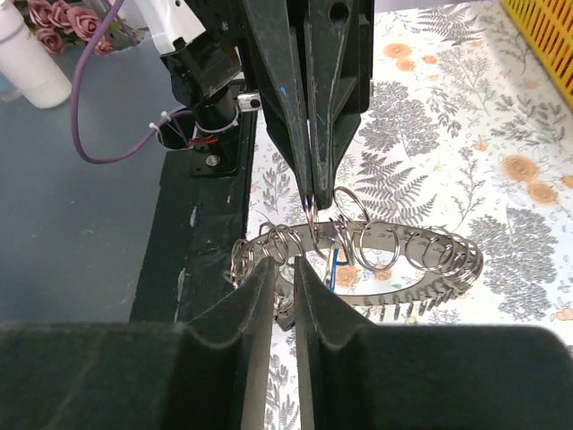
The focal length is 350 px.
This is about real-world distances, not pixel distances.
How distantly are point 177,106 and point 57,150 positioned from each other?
205 millimetres

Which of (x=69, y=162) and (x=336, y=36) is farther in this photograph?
(x=69, y=162)

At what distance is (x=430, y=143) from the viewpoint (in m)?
0.462

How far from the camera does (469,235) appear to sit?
1.274 feet

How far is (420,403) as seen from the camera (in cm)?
3.3

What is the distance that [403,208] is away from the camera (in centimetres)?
41.8

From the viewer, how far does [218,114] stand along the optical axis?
48.1 centimetres

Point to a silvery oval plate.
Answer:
(448, 246)

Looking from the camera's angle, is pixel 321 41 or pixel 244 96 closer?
pixel 321 41

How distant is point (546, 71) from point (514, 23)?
123 millimetres

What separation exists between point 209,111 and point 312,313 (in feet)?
1.440

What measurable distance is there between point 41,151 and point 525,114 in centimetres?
72.6

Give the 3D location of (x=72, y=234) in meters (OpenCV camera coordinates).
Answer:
(-0.288, 0.020, 0.467)

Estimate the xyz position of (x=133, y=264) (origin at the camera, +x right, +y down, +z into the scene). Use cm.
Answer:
(-18.7, 5.6, 42.8)

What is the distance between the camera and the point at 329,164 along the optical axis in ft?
0.481

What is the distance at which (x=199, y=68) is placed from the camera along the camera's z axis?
0.403m

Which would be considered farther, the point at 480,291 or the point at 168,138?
the point at 168,138

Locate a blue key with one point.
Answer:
(334, 263)

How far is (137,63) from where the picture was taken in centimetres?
66.3
